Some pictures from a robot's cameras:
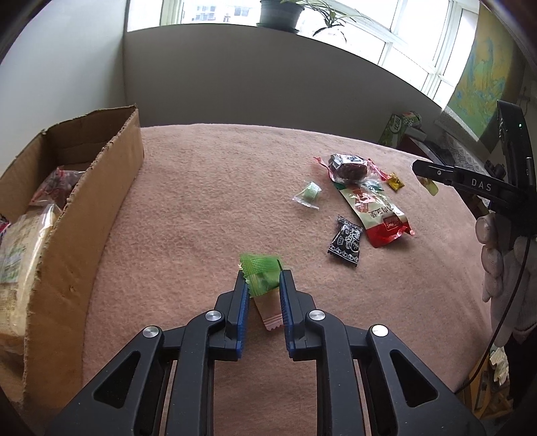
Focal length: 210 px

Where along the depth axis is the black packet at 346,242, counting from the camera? 16.5 cm
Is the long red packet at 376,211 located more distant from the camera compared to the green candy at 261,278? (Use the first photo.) yes
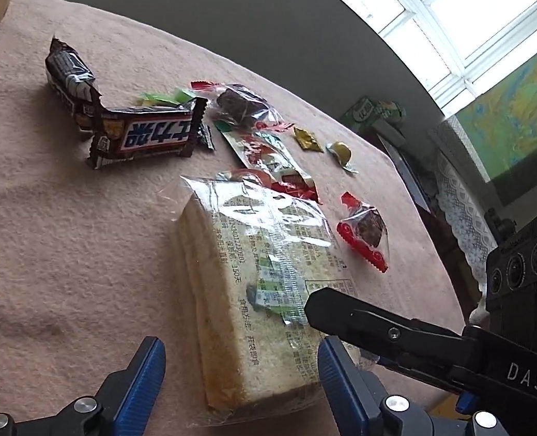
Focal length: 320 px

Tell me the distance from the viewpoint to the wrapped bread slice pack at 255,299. 12.3 cm
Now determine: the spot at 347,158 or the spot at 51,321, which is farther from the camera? the spot at 347,158
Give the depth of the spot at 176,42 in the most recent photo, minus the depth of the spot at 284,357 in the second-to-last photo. 21.3 cm
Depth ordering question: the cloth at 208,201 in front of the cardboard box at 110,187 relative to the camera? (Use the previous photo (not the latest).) no
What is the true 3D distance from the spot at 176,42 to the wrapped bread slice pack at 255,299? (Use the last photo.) 32.2 cm
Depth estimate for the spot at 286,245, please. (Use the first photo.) 16.2 cm
